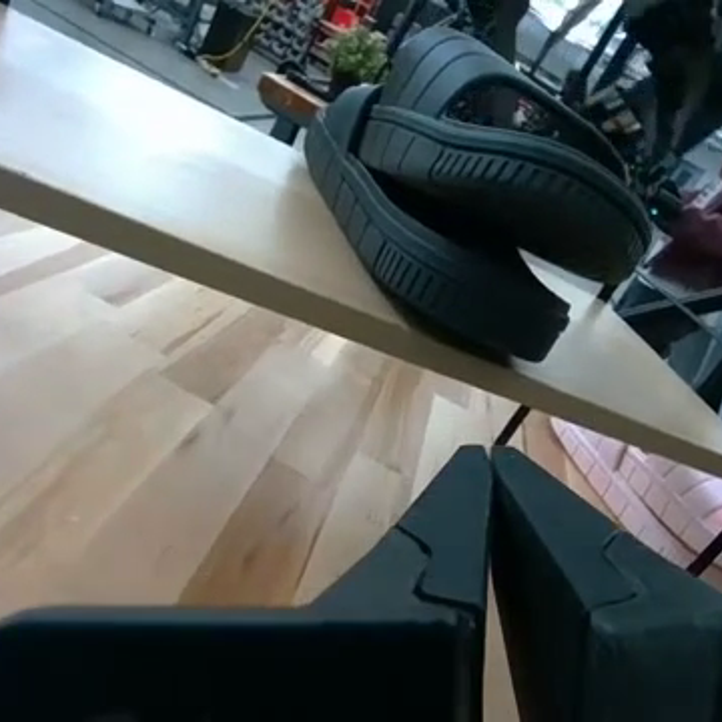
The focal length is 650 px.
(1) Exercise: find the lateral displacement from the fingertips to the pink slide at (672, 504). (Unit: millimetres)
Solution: 168 to the right
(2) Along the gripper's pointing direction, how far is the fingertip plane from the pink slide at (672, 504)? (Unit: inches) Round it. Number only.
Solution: 13
